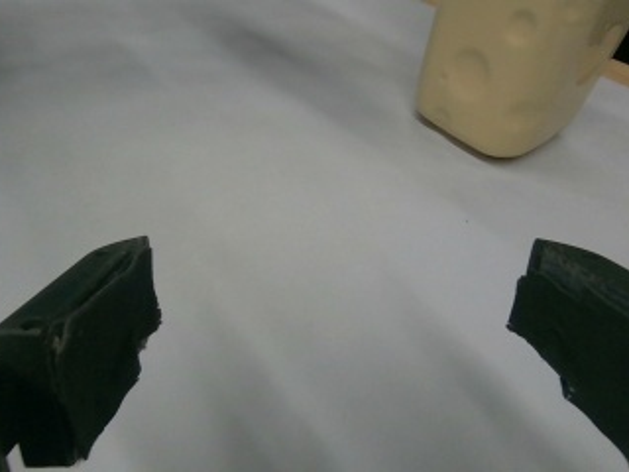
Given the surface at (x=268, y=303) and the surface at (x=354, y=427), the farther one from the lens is the surface at (x=268, y=303).
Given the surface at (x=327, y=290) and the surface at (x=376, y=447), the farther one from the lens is the surface at (x=327, y=290).
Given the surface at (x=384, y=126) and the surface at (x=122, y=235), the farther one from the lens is the surface at (x=384, y=126).
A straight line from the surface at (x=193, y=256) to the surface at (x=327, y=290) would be 65 millimeters long.
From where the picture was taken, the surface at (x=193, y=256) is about 201 millimeters away.
